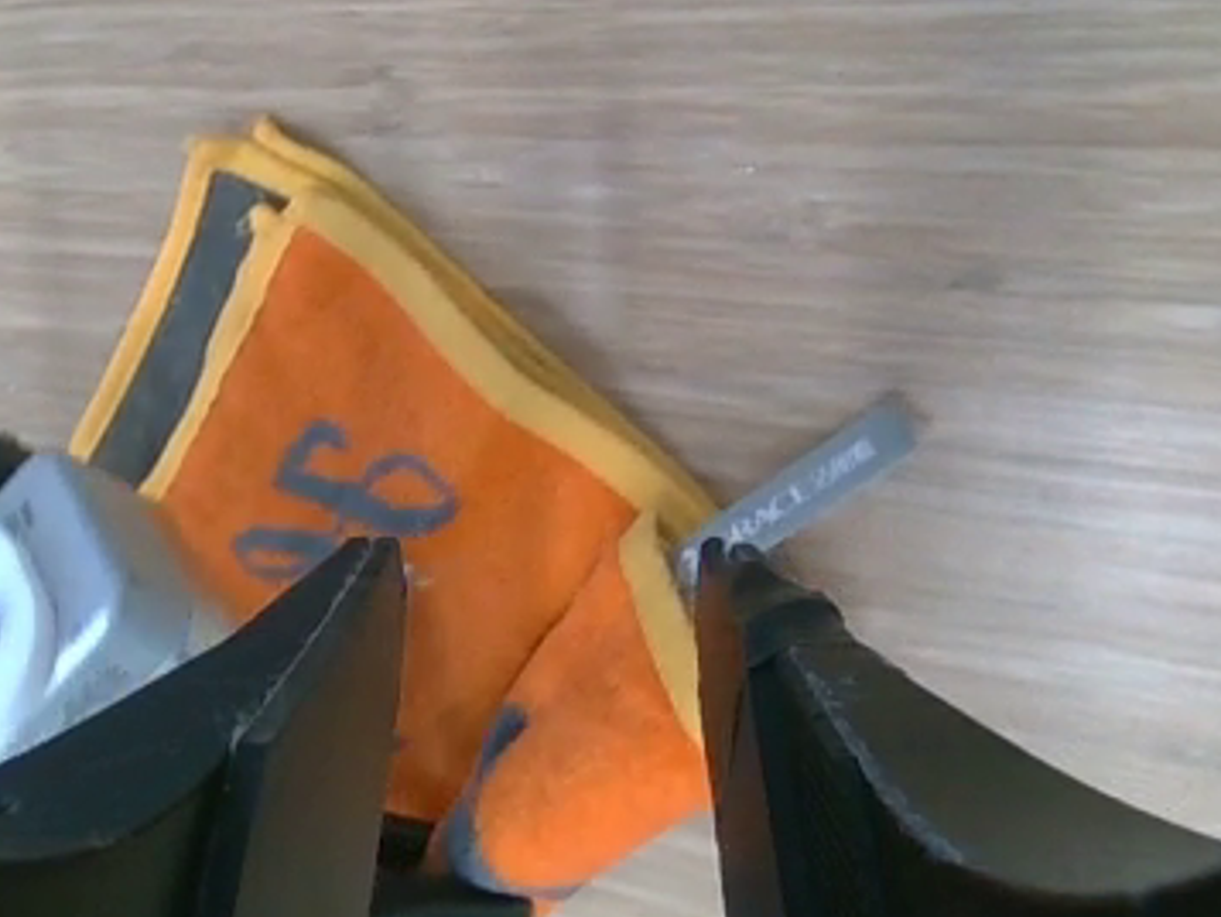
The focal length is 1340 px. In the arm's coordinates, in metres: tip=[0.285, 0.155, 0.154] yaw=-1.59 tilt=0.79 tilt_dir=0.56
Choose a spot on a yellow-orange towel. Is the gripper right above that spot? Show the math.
Yellow-orange towel: at (316, 384)
Spot straight below the gripper: (895, 345)
Error right in the picture ≈ -0.136 m
Error up in the picture ≈ -0.022 m
Picture right, in the arm's axes = (cos(yaw), sin(yaw)) = (cos(-1.59), sin(-1.59)) = (-0.019, -1.000)
Picture up, in the arm's axes = (-sin(yaw), cos(yaw)) = (1.000, -0.019)
Move = error right × picture right + error up × picture up = -0.136 × (-0.019, -1.000) + (-0.022) × (1.000, -0.019) = (-0.019, 0.136) m
Goal = tip + move = (0.285, 0.155) + (-0.019, 0.136) = (0.266, 0.291) m
Distance to move = √((-0.019)² + 0.136²) = 0.137 m
Lined up (within 0.02 m)? 0.137 ≥ 0.02, so no
